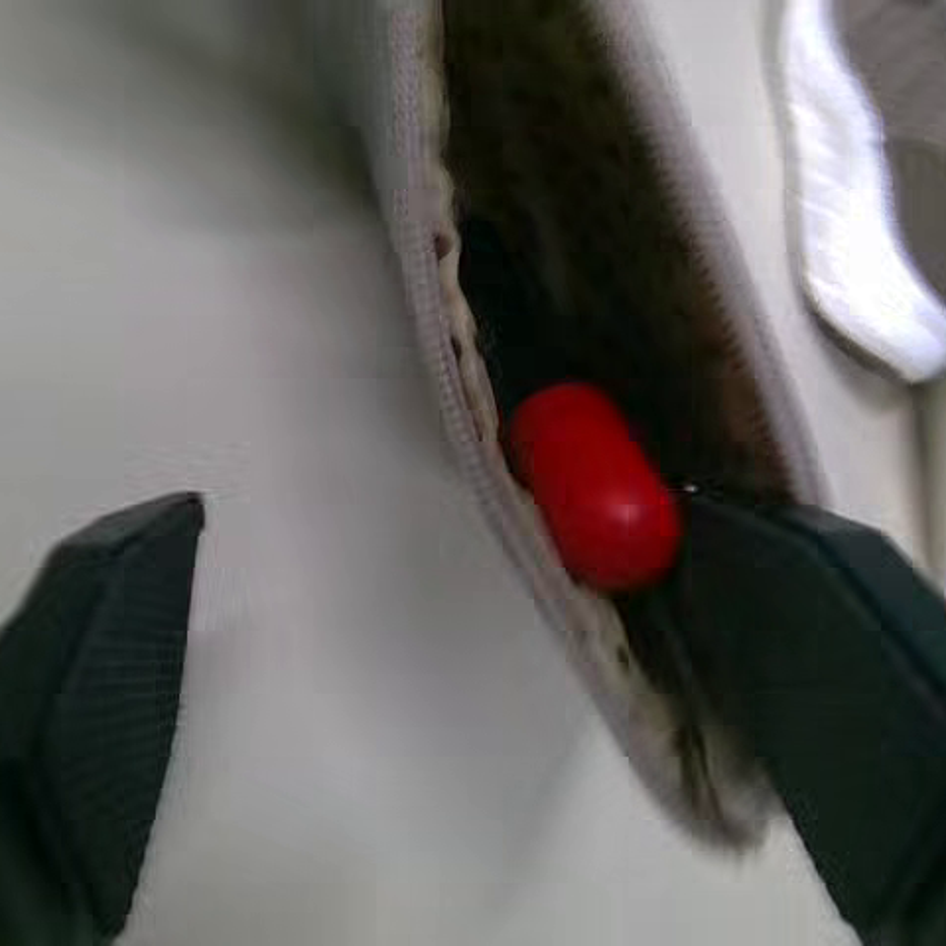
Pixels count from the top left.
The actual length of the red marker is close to 1.2 inches.
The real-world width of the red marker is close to 0.6 inches.
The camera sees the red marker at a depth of 3.8 inches.
